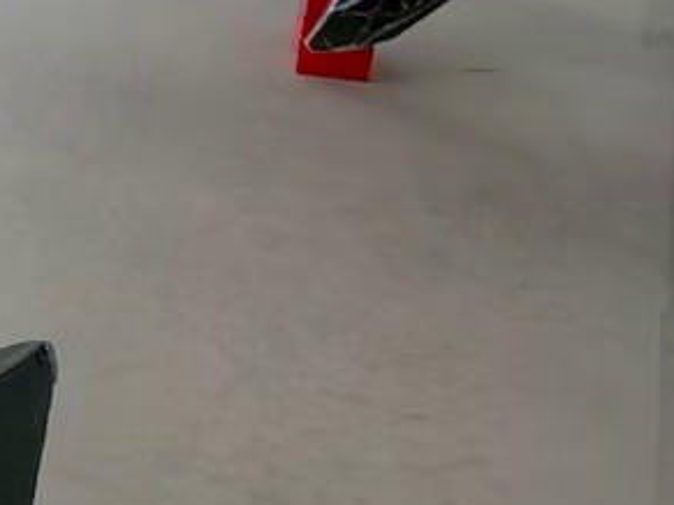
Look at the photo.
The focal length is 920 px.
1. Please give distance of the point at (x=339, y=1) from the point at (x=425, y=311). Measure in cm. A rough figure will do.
~14 centimetres
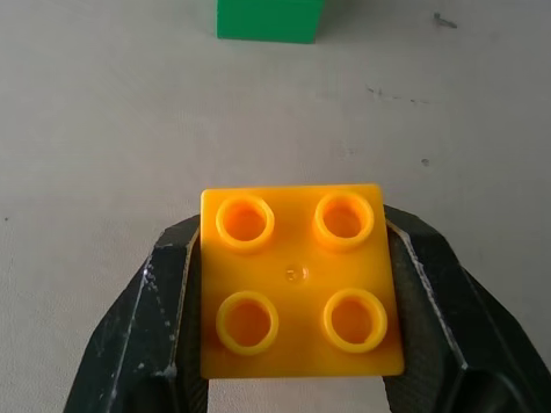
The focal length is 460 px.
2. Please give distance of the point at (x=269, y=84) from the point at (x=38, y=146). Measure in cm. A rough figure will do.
~7 centimetres
